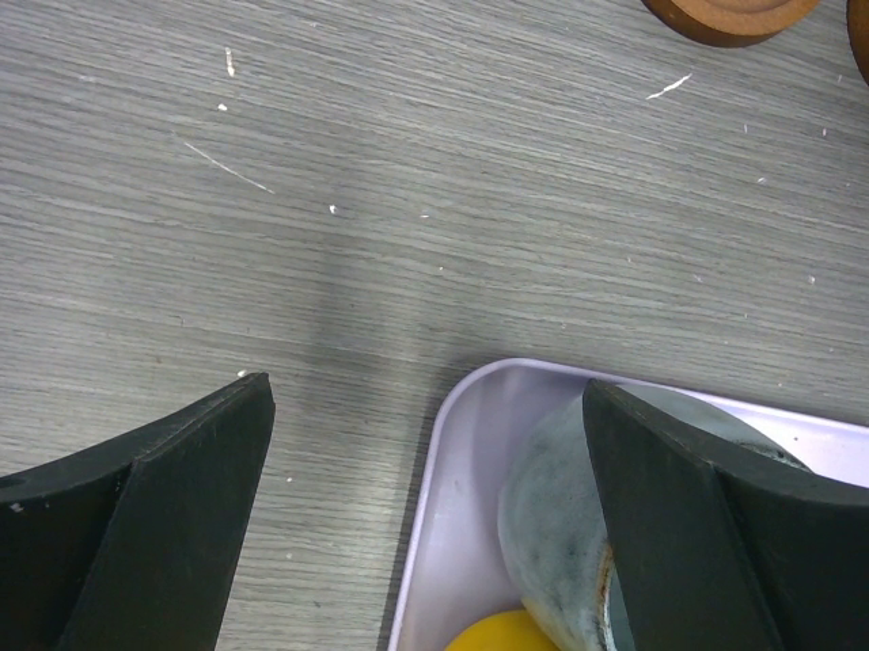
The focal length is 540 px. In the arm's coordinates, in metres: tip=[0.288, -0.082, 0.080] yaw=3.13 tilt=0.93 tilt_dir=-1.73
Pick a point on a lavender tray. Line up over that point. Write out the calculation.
Lavender tray: at (454, 583)
Where the gripper would land: (395, 376)
Error right in the image ≈ 0.026 m
Error up in the image ≈ -0.085 m
Image right, in the arm's axes = (cos(yaw), sin(yaw)) = (cos(3.13), sin(3.13)) = (-1.000, 0.012)
Image up, in the arm's axes = (-sin(yaw), cos(yaw)) = (-0.012, -1.000)
Move = error right × image right + error up × image up = 0.026 × (-1.000, 0.012) + (-0.085) × (-0.012, -1.000) = (-0.025, 0.085) m
New position = tip + move = (0.288, -0.082) + (-0.025, 0.085) = (0.263, 0.003) m
Length of the move = √((-0.025)² + 0.085²) = 0.089 m
Lined up before the move (within 0.02 m)? 0.089 ≥ 0.02, so no
